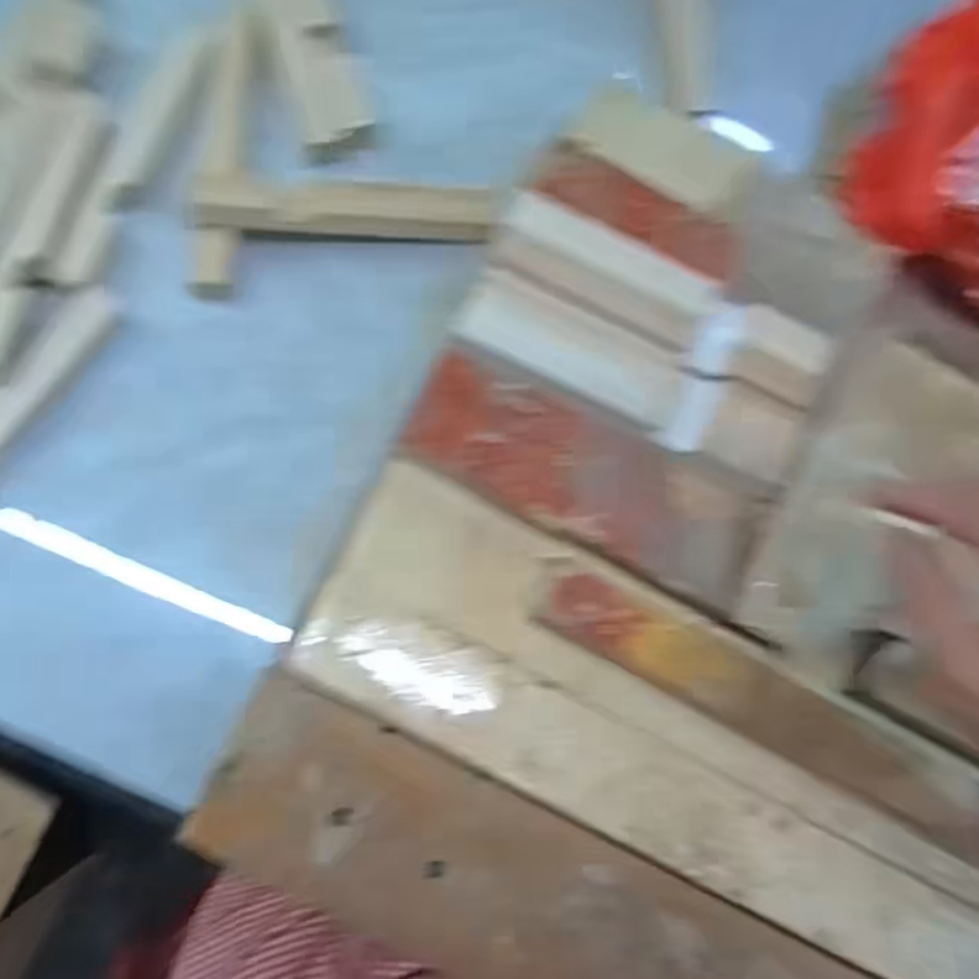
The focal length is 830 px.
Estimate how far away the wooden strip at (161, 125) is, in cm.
41.1
